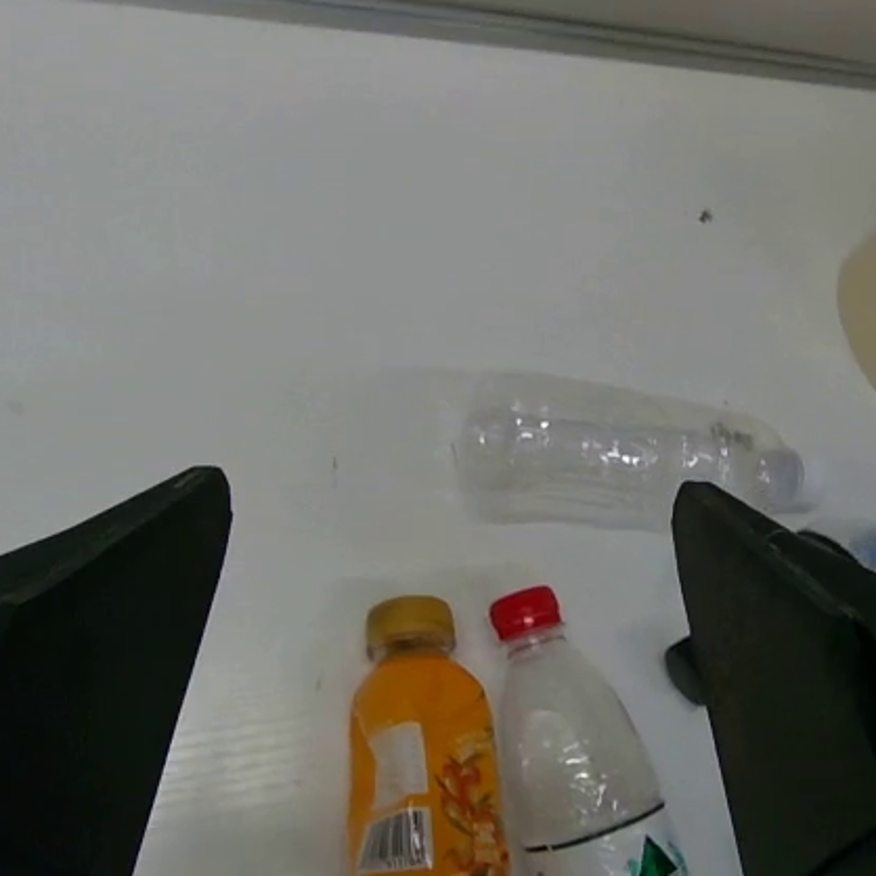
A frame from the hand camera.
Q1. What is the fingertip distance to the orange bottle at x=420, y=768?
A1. Approximately 20 cm.

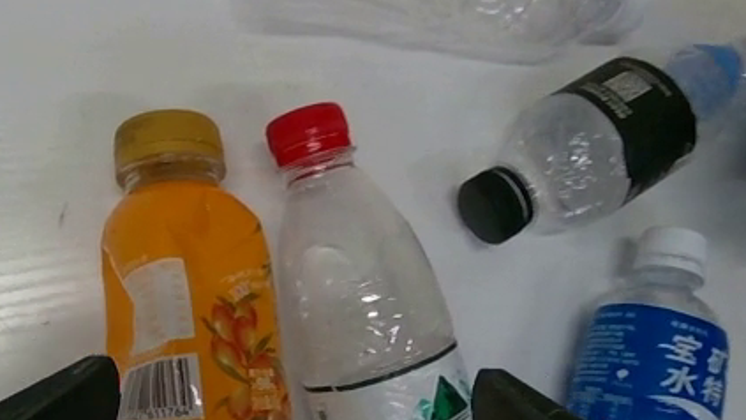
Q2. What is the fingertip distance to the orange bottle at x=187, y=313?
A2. Approximately 7 cm.

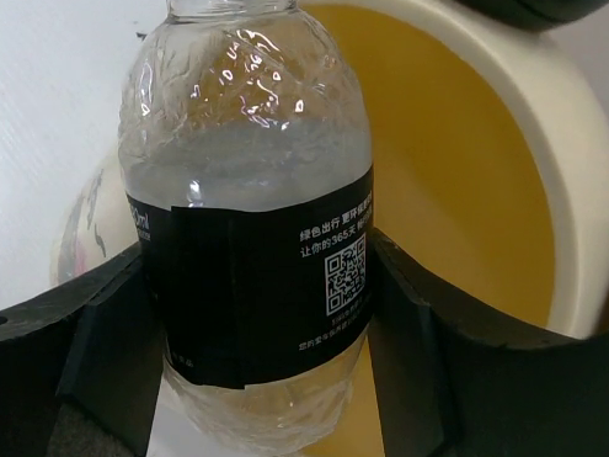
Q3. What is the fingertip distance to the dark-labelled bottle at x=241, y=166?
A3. Approximately 6 cm.

